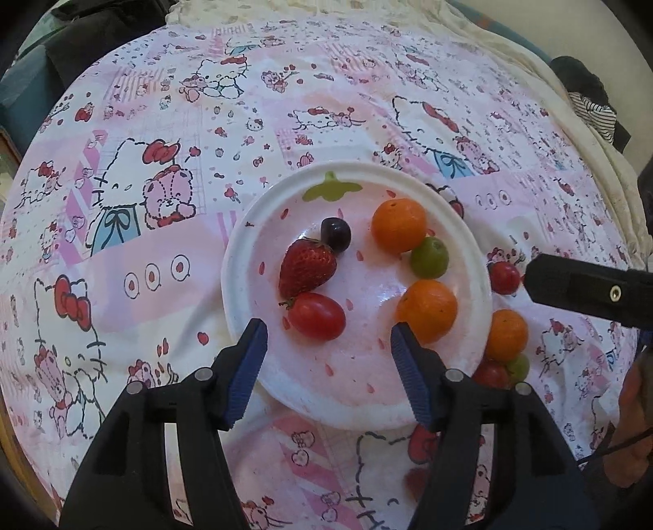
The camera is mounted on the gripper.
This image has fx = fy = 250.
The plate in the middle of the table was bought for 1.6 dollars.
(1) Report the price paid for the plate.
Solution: 1.6 dollars
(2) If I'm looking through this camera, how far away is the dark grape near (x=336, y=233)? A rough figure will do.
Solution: The depth is 174 mm.
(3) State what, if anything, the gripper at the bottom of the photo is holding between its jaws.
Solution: The gripper is not holding anything.
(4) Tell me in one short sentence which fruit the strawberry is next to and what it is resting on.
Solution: The strawberry is on the plate, next to the dark grape.
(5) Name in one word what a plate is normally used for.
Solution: Eating
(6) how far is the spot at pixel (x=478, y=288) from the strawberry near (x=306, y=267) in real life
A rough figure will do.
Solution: It comes to 138 mm.
